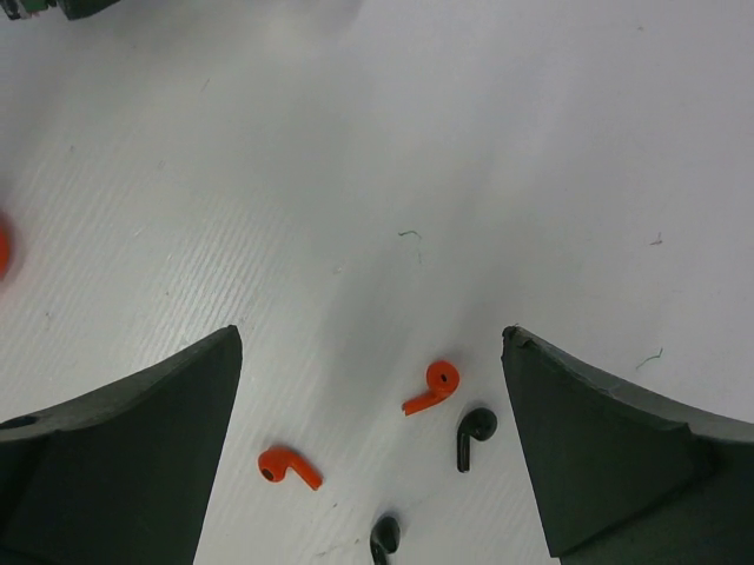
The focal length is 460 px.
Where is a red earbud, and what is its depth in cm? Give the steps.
Pixel: (443, 379)
Edge pixels: (405, 414), (454, 366)
Size in pixels = sqrt((454 - 405)**2 + (414 - 366)**2) = 69 px
Physical size ~ 3.3 cm
Distance = focal length * physical size / size in pixels = 460 * 3.3 / 69 = 22.0 cm
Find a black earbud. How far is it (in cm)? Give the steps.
Pixel: (480, 423)
Edge pixels: (457, 456), (489, 410)
Size in pixels = sqrt((489 - 457)**2 + (456 - 410)**2) = 56 px
Physical size ~ 2.7 cm
Distance = focal length * physical size / size in pixels = 460 * 2.7 / 56 = 22.2 cm
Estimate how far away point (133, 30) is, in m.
0.220
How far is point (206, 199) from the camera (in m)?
0.220
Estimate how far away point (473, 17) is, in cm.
22.6
